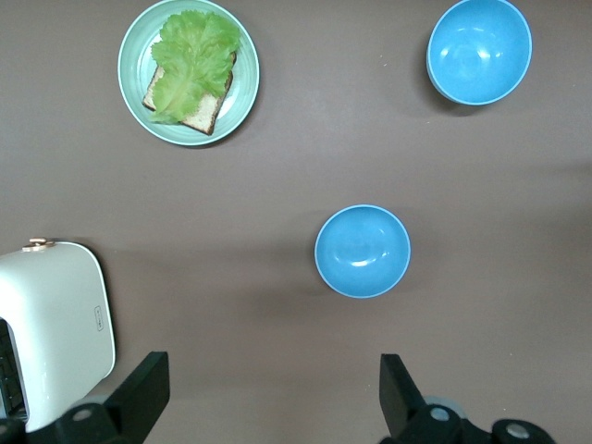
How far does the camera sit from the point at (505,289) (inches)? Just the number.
22.0
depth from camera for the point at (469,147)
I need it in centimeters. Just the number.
52.6
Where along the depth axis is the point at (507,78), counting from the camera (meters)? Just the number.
0.486
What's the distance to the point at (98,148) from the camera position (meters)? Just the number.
0.538
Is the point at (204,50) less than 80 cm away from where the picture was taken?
yes
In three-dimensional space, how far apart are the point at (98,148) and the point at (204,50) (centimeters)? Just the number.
21.9
